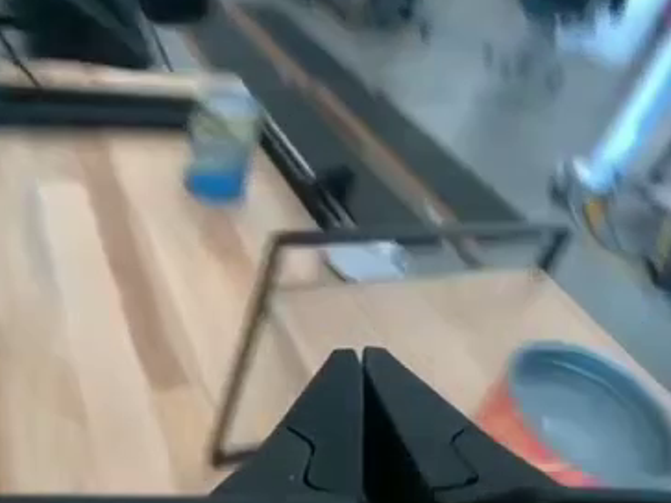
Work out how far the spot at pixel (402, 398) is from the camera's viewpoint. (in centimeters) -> 8.3 centimeters or so.
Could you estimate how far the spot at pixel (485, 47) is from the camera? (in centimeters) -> I'd say 449.0 centimeters.
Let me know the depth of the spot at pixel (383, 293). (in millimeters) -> Roughly 316 millimeters.
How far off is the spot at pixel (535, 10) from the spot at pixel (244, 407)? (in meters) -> 4.305 meters
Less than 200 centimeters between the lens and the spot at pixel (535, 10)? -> No
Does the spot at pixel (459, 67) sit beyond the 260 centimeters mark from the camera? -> Yes
